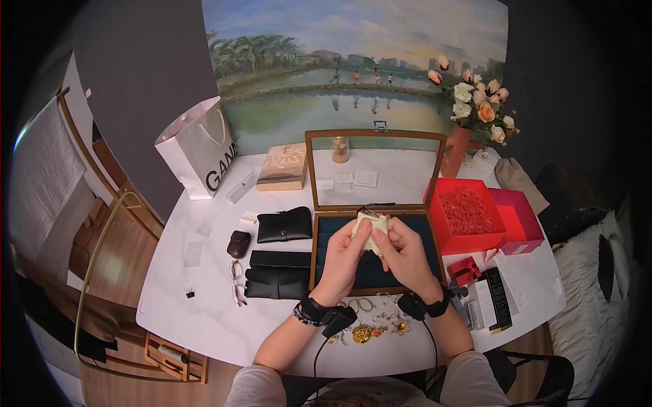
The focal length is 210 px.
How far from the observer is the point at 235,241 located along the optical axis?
565 mm

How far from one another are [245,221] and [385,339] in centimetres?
54.5

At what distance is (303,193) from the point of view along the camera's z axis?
0.72 m

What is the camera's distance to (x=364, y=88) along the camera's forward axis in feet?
2.21

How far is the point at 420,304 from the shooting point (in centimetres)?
32.2

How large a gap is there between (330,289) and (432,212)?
42.0 cm

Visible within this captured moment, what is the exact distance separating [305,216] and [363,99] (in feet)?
1.61

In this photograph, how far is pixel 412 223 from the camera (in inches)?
24.18

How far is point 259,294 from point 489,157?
42.70 inches

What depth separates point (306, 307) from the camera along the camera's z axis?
318 mm

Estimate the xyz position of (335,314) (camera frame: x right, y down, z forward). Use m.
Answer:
(0.012, 0.164, 0.310)

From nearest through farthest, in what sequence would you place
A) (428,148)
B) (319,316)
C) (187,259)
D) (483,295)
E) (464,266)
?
1. (319,316)
2. (483,295)
3. (464,266)
4. (187,259)
5. (428,148)

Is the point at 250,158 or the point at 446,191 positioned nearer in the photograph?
the point at 446,191

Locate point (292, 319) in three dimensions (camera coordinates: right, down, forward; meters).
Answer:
(-0.066, 0.197, 0.347)

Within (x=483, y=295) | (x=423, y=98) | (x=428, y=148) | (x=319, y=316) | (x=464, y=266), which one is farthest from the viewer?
(x=428, y=148)

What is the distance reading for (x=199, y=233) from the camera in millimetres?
644

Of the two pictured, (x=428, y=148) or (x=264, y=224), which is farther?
(x=428, y=148)

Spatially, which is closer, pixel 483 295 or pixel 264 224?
pixel 483 295

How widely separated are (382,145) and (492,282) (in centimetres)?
69.6

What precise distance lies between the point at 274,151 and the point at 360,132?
503mm

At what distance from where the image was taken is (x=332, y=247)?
0.33 metres

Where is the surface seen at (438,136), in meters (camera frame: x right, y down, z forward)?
(0.280, -0.195, 0.453)

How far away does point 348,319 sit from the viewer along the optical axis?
30.3 cm
